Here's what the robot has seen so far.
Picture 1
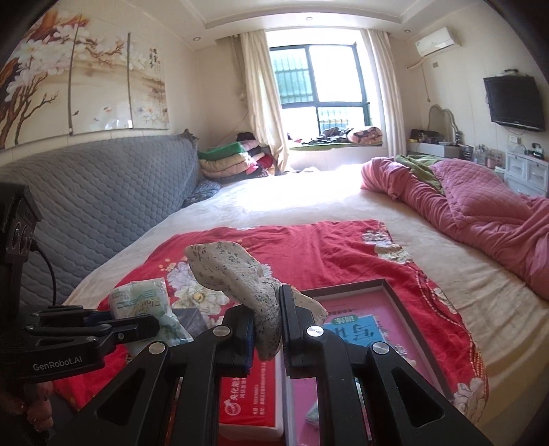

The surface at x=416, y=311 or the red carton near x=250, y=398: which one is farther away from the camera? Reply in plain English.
The surface at x=416, y=311 is more distant.
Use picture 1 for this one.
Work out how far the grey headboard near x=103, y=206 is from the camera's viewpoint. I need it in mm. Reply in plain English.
The camera is 769 millimeters from the grey headboard near x=103, y=206.
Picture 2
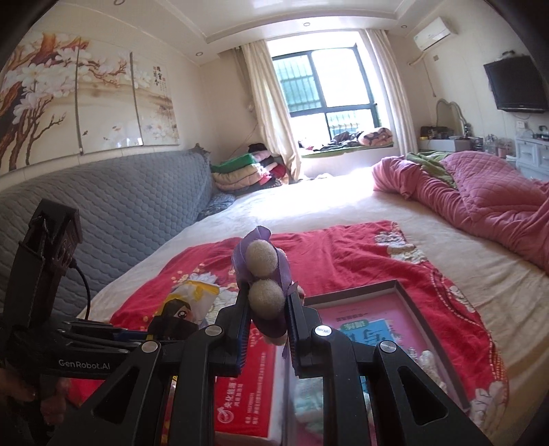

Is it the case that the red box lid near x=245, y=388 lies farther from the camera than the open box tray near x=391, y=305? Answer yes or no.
no
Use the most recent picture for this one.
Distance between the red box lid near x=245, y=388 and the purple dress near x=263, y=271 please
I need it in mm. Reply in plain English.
They're about 172 millimeters apart.
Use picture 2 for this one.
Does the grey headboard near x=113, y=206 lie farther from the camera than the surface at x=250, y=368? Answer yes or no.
yes
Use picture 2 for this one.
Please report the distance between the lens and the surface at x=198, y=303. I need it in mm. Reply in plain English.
Estimated at 175 millimeters.
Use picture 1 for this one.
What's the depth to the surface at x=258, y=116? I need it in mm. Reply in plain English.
Its depth is about 2470 millimeters.
